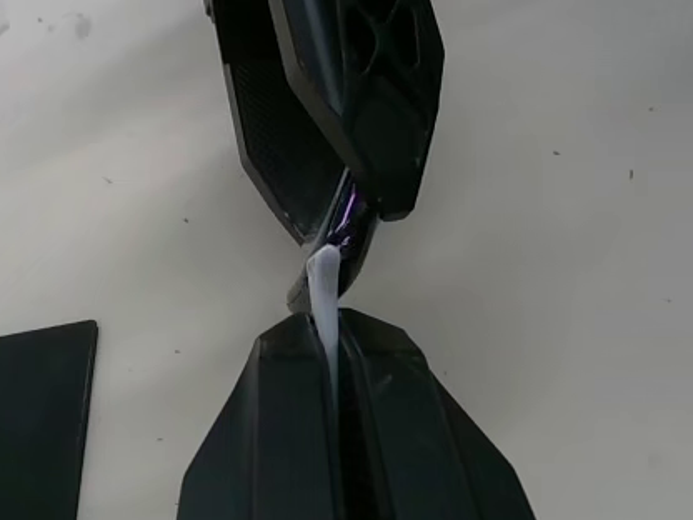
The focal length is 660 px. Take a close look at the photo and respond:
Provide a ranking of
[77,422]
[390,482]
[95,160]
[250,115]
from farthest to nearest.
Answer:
1. [95,160]
2. [77,422]
3. [250,115]
4. [390,482]

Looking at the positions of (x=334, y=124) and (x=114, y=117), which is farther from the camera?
(x=114, y=117)

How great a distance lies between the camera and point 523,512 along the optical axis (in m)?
0.065

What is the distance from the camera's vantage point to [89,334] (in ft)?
0.712

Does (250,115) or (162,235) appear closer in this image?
(250,115)

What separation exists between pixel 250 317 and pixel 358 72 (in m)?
0.115

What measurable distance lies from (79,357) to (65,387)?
1.1 cm

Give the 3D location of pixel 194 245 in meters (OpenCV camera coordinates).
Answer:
(-0.053, -0.005, 0.224)

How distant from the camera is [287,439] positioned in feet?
0.216

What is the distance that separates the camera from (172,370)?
203mm

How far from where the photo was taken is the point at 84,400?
204 mm

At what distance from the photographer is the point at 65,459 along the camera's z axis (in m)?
0.196

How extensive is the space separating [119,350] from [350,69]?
5.82 inches

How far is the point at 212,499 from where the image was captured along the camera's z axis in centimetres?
6.3

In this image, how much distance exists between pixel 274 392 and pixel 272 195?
0.098 m

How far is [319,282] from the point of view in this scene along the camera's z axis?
94mm

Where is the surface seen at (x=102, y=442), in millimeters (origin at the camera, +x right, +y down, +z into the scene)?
(-76, 57, 198)

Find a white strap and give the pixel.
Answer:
[322,287]
